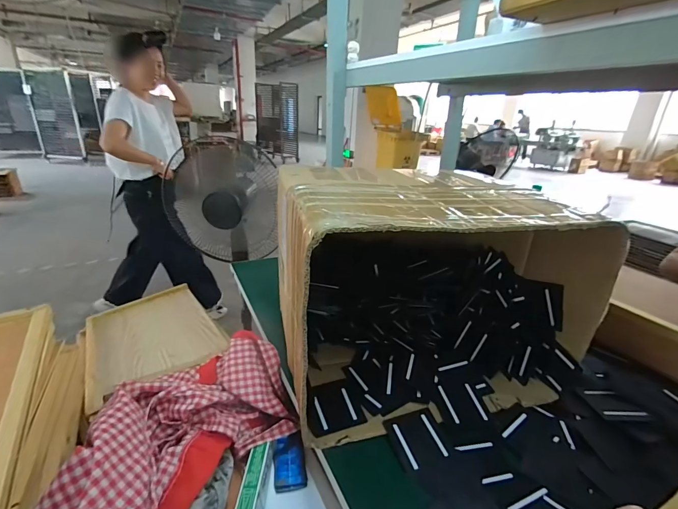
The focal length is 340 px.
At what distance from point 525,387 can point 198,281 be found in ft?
6.12

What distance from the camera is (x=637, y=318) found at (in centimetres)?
72.9

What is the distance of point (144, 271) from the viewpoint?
199.1 centimetres

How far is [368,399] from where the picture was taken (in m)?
0.55

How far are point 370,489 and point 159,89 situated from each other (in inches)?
71.50

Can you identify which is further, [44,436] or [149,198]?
[149,198]

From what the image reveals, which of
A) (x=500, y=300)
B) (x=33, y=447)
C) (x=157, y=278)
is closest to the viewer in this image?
(x=33, y=447)

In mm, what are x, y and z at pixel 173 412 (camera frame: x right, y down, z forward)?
(-263, 251, 541)

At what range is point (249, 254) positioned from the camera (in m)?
1.30

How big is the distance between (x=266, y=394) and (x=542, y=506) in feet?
1.41

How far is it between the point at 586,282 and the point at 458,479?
349mm

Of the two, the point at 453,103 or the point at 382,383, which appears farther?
the point at 453,103

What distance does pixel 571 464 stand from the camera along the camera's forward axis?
0.47 meters

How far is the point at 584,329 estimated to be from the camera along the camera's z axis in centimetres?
53.5

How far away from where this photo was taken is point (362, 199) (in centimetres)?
45.5

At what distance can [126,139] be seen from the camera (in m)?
1.49

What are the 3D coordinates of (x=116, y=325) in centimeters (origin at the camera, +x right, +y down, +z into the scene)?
(-66.5, 21.2, 102.1)

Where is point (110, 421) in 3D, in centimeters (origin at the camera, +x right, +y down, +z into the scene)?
(-29.9, 21.8, 44.5)

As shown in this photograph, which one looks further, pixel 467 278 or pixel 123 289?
pixel 123 289

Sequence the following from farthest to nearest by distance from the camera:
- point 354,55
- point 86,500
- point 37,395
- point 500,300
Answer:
1. point 354,55
2. point 500,300
3. point 37,395
4. point 86,500

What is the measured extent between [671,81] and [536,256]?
524 millimetres

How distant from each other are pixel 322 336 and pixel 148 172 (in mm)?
1422

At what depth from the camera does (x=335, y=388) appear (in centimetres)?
57.1
